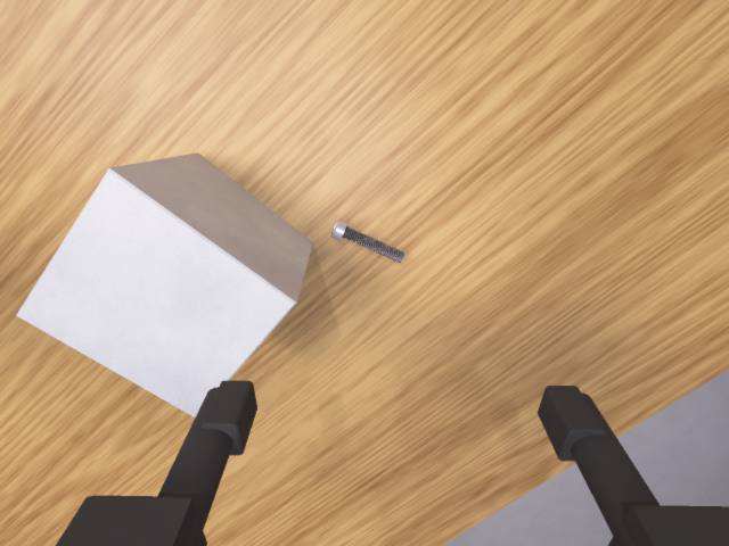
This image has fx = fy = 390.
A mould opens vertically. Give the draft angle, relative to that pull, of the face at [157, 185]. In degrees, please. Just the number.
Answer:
0
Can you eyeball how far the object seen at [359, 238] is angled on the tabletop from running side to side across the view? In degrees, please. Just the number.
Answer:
26
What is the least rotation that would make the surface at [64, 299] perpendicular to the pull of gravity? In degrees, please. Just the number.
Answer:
0
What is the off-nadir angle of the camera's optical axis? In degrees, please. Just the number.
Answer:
21
